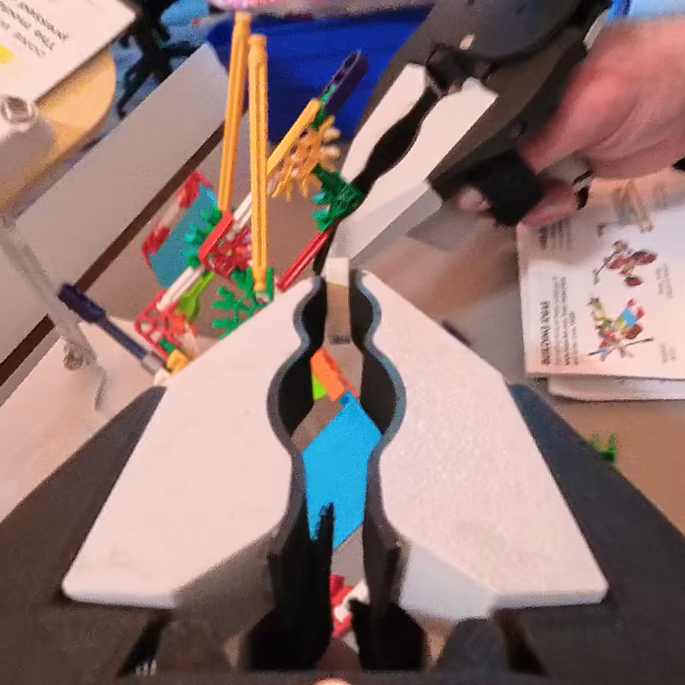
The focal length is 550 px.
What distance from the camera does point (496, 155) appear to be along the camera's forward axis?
8.60 inches

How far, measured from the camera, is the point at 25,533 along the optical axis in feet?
0.230

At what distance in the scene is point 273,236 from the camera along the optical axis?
41.7 centimetres

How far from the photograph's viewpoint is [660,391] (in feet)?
0.837

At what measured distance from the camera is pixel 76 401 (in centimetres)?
35.3

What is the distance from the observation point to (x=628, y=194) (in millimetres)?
323

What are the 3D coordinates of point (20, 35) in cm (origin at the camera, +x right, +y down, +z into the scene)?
(-14.3, -13.6, 24.0)

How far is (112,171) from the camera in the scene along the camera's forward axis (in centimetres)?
56.0

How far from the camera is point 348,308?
140mm

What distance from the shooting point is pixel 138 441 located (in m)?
0.084

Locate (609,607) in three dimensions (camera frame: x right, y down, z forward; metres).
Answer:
(0.030, 0.030, 0.063)

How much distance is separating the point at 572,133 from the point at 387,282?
0.155 metres

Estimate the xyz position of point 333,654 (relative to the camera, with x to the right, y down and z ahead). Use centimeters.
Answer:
(-0.4, 12.0, 21.4)
